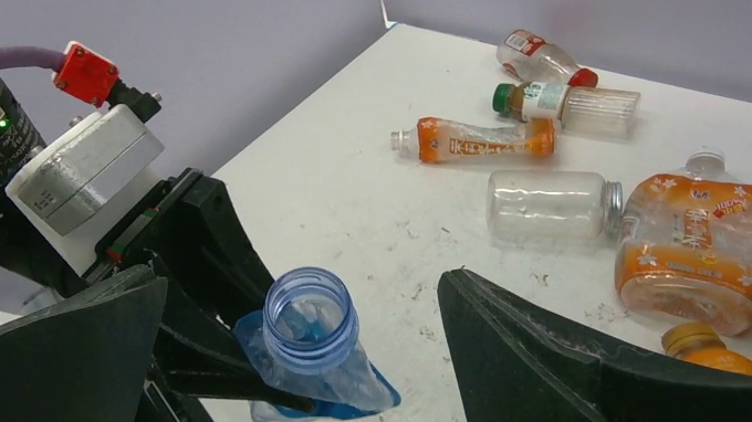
Question: Is a leftward move in the image the correct choice for getting from the small orange bottle at (692, 343) to the blue-labelled bottle at (288, 348)?
Answer: Yes

Question: If I nudge the small orange bottle at (692, 343) away from the blue-labelled bottle at (288, 348), which way does it travel in the photo, right or left?
Answer: Right

Question: Would the lens need a shorter focus distance for the small orange bottle at (692, 343) than for the blue-labelled bottle at (288, 348)?
Answer: No

Question: Does the blue-labelled bottle at (288, 348) fail to be nearer the lens than the small orange bottle at (692, 343)?
Answer: No

